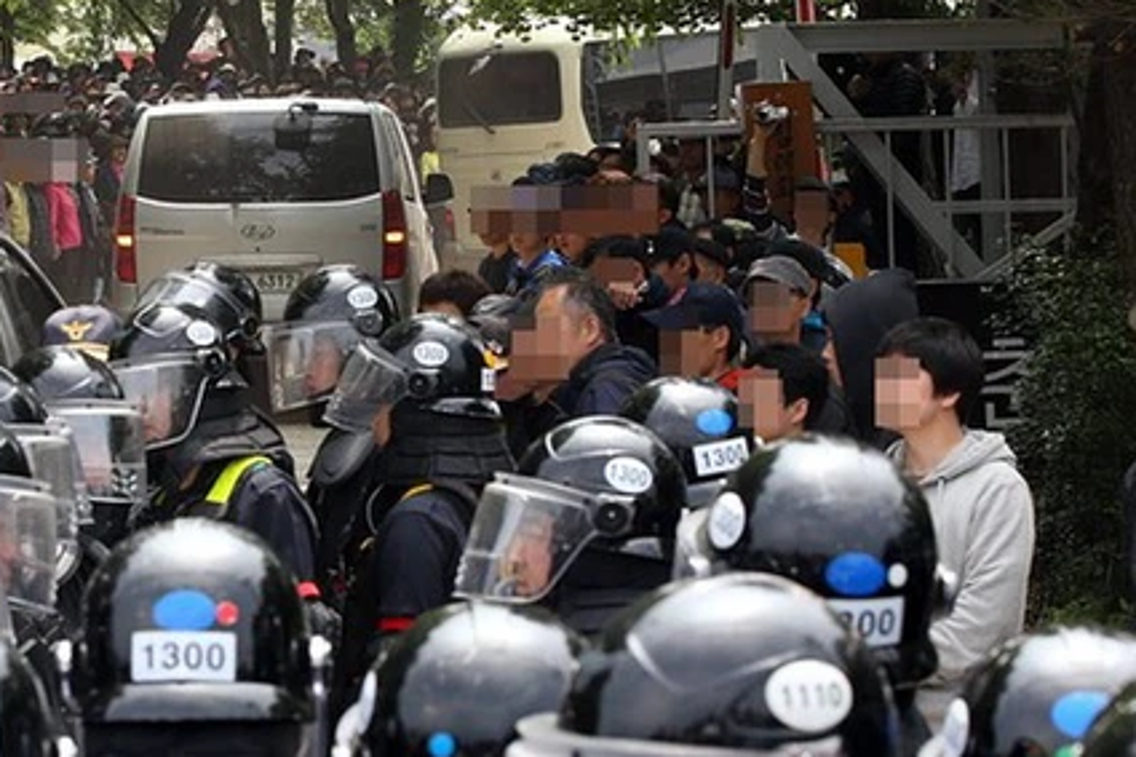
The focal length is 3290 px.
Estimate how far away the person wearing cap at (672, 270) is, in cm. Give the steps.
Opposite edges: (665, 228), (673, 303)
Physical size ≈ 28.4 cm
Size in pixels = √((673 − 665)² + (303 − 228)²) = 75 px
Distance from the camera = focal length × physical size ÷ size in pixels = 3290 × 28.4 ÷ 75 = 1245.8 cm
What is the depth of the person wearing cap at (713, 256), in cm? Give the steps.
Opposite edges: (711, 236), (711, 282)
Physical size ≈ 17.1 cm
Size in pixels = 282 − 236 = 46 px
Distance from the camera = focal length × physical size ÷ size in pixels = 3290 × 17.1 ÷ 46 = 1223.0 cm
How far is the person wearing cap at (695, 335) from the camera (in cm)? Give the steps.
Opposite edges: (697, 280), (697, 379)
Physical size ≈ 29.1 cm
Size in pixels = 379 − 280 = 99 px
Distance from the camera = focal length × physical size ÷ size in pixels = 3290 × 29.1 ÷ 99 = 967.1 cm
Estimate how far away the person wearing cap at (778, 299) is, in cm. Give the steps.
Opposite edges: (778, 255), (778, 342)
Physical size ≈ 26.7 cm
Size in pixels = 342 − 255 = 87 px
Distance from the camera = focal length × physical size ÷ size in pixels = 3290 × 26.7 ÷ 87 = 1009.7 cm
